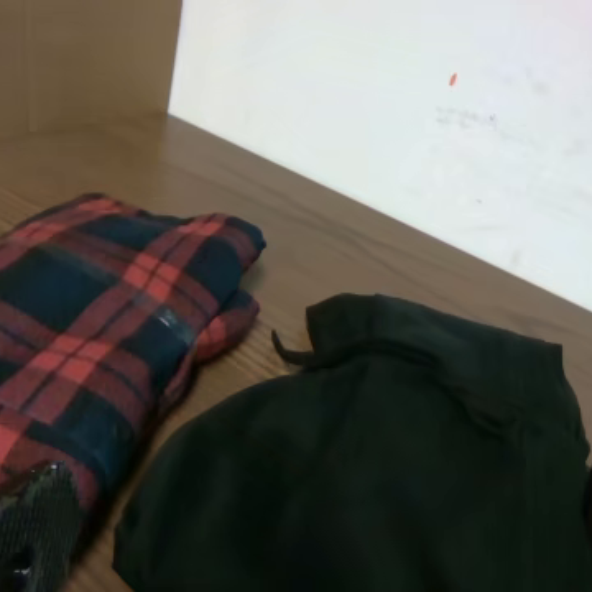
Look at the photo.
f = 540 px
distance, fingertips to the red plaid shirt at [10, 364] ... 7.8 inches
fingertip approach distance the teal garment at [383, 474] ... 4.6 inches
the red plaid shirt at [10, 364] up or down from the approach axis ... down
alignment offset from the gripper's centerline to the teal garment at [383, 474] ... right 1.2 inches / down 4.4 inches
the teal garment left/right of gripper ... right
